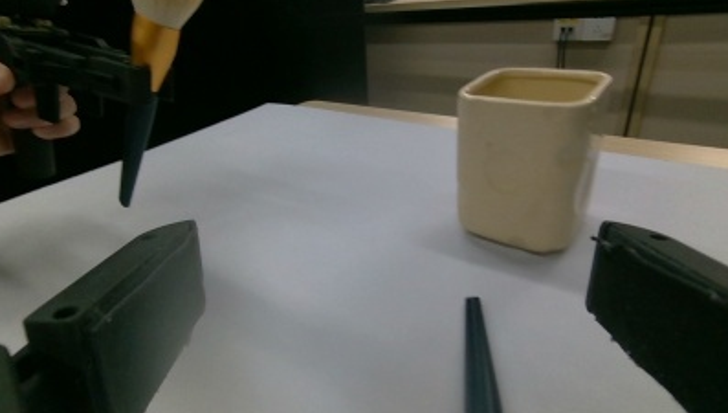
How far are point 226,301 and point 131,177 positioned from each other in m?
0.115

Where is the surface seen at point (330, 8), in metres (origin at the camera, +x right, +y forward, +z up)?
(-0.111, 1.334, 0.667)

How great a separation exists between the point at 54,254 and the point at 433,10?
1.159 metres

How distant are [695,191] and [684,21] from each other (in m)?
1.175

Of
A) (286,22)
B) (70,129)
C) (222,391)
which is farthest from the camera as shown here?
(286,22)

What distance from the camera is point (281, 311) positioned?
25.9 cm

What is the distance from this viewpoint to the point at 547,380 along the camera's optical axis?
197 millimetres

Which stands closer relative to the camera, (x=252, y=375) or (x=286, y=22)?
(x=252, y=375)

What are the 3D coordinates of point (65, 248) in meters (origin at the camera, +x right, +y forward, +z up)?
(-0.273, 0.358, -0.039)

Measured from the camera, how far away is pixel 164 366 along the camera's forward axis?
0.072 meters

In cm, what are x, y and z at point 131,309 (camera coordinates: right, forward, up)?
(-3.7, 6.2, -1.6)

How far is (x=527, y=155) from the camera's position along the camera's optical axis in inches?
9.60

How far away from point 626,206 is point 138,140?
372 mm

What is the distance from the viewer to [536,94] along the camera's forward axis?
0.297 meters

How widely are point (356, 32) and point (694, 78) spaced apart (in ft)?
3.490

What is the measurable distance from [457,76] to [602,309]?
1.644m

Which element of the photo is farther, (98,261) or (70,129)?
(98,261)

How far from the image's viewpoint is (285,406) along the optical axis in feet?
0.656

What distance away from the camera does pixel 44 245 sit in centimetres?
36.8

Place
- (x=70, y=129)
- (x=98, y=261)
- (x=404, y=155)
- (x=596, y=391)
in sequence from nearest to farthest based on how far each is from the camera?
1. (x=596, y=391)
2. (x=70, y=129)
3. (x=98, y=261)
4. (x=404, y=155)

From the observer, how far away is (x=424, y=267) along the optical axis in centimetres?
28.2

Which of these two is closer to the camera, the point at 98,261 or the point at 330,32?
the point at 98,261

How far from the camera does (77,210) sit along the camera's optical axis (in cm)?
42.5
